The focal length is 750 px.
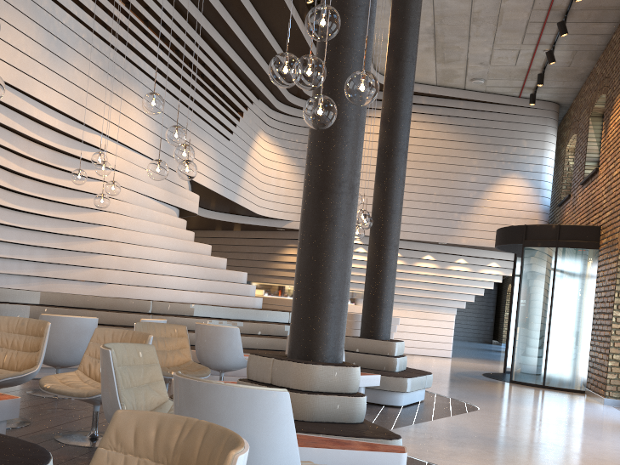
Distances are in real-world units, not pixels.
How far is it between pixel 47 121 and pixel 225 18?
16.5 ft

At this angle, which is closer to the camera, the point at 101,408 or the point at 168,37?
the point at 101,408

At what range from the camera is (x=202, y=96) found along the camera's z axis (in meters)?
12.6

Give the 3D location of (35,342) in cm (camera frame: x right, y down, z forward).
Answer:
(-208, 82, 550)

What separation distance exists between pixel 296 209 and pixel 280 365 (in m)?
12.6

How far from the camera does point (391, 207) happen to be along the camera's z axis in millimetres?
9302

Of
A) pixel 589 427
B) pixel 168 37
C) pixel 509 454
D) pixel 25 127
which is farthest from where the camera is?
pixel 168 37

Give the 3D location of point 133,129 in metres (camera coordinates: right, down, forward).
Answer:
(-2.33, -1.35, 9.91)

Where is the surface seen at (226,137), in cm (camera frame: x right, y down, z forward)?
(-155, -175, 1401)

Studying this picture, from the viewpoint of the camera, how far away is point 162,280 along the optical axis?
393 inches

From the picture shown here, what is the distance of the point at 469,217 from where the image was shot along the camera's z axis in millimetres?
17436

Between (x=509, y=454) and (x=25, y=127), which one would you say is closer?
(x=509, y=454)

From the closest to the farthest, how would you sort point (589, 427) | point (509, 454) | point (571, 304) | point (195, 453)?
1. point (195, 453)
2. point (509, 454)
3. point (589, 427)
4. point (571, 304)

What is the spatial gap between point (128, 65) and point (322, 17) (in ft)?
21.7

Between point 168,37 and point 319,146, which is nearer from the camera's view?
point 319,146

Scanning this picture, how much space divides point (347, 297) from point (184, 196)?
741 cm

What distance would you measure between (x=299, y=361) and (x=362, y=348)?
4.46 m

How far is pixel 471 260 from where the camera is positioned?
60.5 feet

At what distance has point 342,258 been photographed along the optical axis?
4.93m

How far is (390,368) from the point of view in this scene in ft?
29.0

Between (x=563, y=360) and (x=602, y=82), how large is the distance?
5.12 m

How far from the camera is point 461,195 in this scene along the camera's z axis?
17.5 m

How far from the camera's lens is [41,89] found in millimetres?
7642
